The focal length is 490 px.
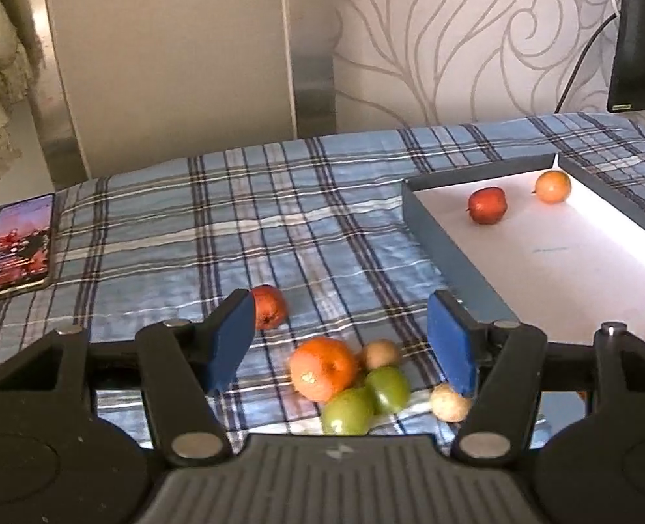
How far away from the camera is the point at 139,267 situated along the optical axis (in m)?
0.396

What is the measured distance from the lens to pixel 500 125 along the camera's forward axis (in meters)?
0.559

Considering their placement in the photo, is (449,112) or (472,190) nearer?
(472,190)

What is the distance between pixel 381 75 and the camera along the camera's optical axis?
643mm

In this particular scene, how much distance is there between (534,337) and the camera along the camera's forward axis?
9.6 centimetres

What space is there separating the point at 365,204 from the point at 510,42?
41.3 centimetres

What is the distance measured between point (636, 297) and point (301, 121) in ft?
1.448

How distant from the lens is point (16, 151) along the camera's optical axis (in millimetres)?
484

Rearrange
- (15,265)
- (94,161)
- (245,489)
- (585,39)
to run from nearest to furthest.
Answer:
(245,489) → (15,265) → (94,161) → (585,39)

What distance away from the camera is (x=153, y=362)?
90mm

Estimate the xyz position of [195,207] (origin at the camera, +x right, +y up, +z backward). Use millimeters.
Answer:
(-124, 50, -461)

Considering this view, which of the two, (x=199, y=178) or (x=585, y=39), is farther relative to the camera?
(x=585, y=39)

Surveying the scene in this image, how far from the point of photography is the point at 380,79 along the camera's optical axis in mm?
647

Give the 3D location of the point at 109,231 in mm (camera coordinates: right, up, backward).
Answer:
(-208, 25, -444)

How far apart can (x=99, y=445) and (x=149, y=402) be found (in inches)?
0.63

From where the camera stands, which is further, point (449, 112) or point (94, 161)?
point (449, 112)

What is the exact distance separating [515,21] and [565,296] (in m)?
0.495

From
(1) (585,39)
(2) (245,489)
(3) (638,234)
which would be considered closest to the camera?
(2) (245,489)

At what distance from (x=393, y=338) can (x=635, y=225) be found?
0.230 metres

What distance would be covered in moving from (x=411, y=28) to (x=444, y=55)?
67 millimetres

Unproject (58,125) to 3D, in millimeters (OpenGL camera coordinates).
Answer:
(-336, 160, -532)

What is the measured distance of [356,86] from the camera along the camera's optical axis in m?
0.648

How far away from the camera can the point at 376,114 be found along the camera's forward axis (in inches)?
26.75
